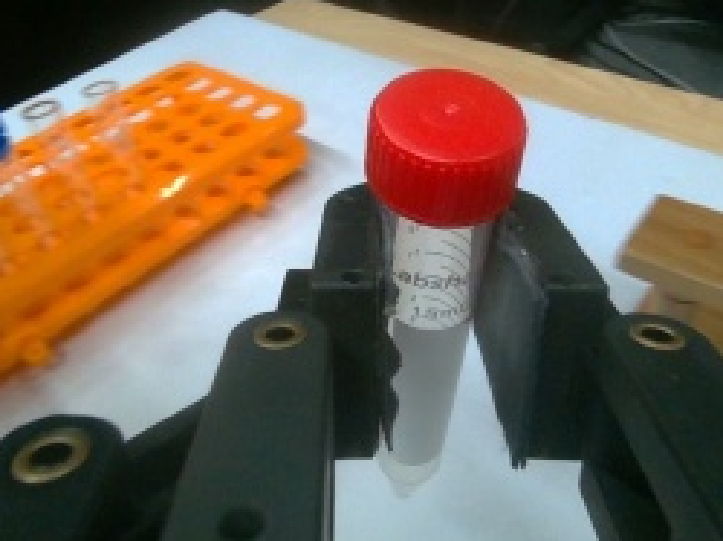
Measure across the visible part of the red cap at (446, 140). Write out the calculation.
Actual size ~ 1.9 cm
Edges: (446, 70), (446, 224)
Size in the image = 224 - 70 = 154 px
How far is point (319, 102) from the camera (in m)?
0.465
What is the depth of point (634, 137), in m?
0.387
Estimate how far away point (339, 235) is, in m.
0.083
